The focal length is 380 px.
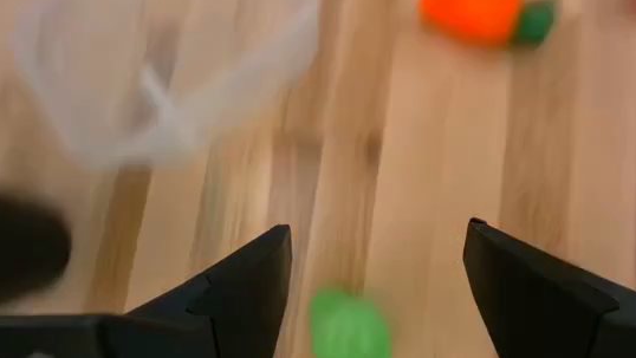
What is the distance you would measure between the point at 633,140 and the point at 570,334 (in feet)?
0.875

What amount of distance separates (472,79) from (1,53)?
38.7 cm

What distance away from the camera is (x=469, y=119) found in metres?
0.271

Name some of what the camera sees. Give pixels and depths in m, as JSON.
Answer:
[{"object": "green ball", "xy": [348, 333], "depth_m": 0.231}]

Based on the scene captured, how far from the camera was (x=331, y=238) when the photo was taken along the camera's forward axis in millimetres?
276

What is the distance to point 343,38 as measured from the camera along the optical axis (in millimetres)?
292

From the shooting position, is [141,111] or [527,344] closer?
[527,344]

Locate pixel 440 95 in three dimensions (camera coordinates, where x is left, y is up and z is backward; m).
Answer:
(-0.090, 0.062, -0.276)

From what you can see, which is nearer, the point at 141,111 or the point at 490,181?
the point at 490,181

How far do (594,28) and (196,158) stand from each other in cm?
31.0

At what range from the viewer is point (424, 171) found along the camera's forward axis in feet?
0.891

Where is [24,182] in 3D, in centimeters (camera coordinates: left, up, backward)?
(23.5, -0.3, -31.8)

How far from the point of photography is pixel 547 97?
0.866 ft

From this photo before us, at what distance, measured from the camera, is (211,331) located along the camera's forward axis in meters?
0.058

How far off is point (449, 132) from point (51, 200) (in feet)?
1.023

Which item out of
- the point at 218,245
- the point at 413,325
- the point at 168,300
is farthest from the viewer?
the point at 218,245

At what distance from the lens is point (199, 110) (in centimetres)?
30.2

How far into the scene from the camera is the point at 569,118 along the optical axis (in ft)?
0.854
